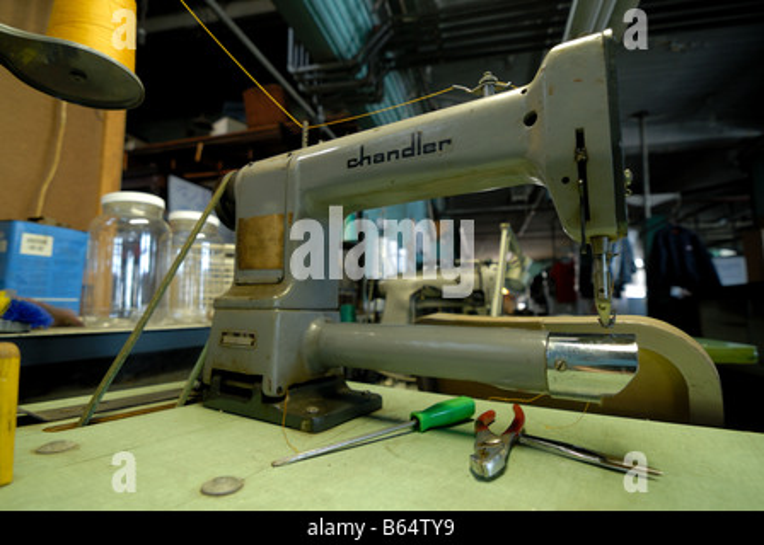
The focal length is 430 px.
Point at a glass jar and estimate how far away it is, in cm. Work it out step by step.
Location: (125, 259)
Edges: (111, 326), (140, 193)
Apparent size = √((140 − 111)² + (326 − 193)²) = 136 px
Actual size ≈ 25.8 cm
Depth = focal length × actual size / apparent size = 430 × 25.8 / 136 = 81.6 cm
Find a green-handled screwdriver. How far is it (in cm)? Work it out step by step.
Location: (416, 423)
Edges: (273, 465), (473, 404)
Apparent size = √((473 − 273)² + (465 − 404)²) = 209 px
Actual size ≈ 19.2 cm
Depth = focal length × actual size / apparent size = 430 × 19.2 / 209 = 39.5 cm
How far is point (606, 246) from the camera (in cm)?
37.3
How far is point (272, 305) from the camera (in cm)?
44.7
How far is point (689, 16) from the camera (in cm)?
112.1
